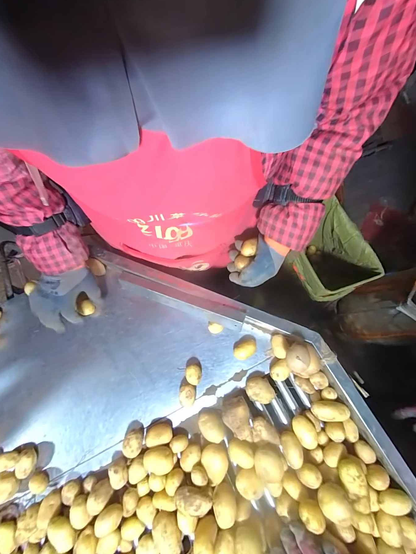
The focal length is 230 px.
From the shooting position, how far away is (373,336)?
99.2 cm

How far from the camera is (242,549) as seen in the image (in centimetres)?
36.5

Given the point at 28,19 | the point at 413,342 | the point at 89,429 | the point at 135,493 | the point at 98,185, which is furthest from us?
the point at 413,342

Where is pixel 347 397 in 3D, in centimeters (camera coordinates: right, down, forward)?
(26.6, 23.0, 44.1)

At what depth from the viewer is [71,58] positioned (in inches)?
4.61

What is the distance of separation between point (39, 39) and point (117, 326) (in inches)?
20.08

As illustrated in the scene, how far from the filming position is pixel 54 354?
1.748 feet

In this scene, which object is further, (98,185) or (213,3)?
(98,185)

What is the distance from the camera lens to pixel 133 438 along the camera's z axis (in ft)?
1.44

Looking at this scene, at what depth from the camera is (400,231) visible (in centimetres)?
163.0

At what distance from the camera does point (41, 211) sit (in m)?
0.39

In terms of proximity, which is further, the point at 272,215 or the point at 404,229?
the point at 404,229

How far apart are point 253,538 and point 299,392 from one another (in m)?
0.25

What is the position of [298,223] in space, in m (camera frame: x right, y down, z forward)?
(0.152, -0.090, 0.394)

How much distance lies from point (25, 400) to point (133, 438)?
0.873 feet

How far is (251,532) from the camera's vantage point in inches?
15.17

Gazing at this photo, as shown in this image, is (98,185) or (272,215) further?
(272,215)

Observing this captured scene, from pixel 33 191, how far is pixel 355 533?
0.78 metres

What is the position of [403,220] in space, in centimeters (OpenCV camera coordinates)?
(136.1, -39.6, 163.2)

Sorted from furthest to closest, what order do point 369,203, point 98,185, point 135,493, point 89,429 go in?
point 369,203 > point 89,429 > point 135,493 > point 98,185

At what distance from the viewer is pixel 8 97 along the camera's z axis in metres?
0.12

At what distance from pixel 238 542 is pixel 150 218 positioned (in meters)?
0.53

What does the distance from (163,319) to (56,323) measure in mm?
219
